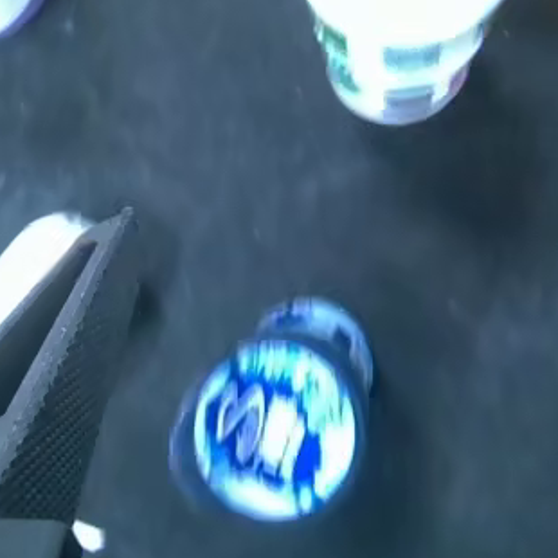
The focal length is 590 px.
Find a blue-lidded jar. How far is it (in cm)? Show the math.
Position in the image: (269, 438)
Endpoints: (208, 378), (363, 440)
Size in pixels = sqrt((363 - 208)^2 + (440 - 378)^2) = 167 px
Physical size ≈ 4.2 cm
Distance = focal length * physical size / size in pixels = 590 * 4.2 / 167 = 14.8 cm
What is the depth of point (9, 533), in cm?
6.5
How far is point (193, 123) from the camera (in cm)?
22.5
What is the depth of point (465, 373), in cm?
21.6
